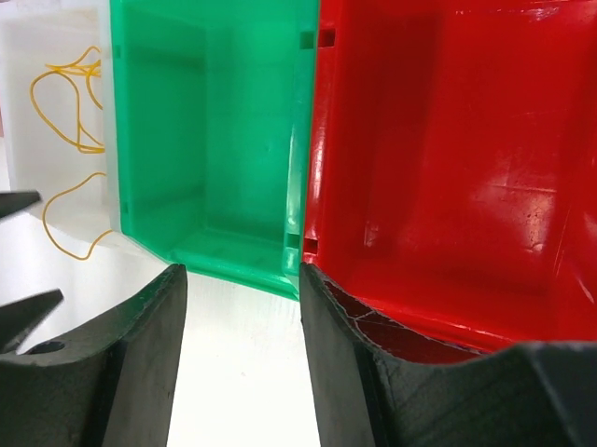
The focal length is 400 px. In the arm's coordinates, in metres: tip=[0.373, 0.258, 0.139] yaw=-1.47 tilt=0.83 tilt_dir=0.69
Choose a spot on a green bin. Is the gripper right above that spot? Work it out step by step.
Green bin: at (225, 140)
Where the gripper would land: (296, 239)
Gap right in the picture ~ -0.090 m
Gap up in the picture ~ 0.044 m
Picture right, in the arm's axes = (cos(yaw), sin(yaw)) = (cos(-1.47), sin(-1.47)) = (0.101, -0.995)
Picture up, in the arm's axes = (-sin(yaw), cos(yaw)) = (0.995, 0.101)
Move = gap right * picture right + gap up * picture up = -0.090 * (0.101, -0.995) + 0.044 * (0.995, 0.101) = (0.035, 0.094) m
Goal = tip + move = (0.373, 0.258) + (0.035, 0.094) = (0.408, 0.352) m
Distance to move = sqrt(0.035**2 + 0.094**2) = 0.100 m
Lined up (within 0.02 m)? 0.100 >= 0.02, so no
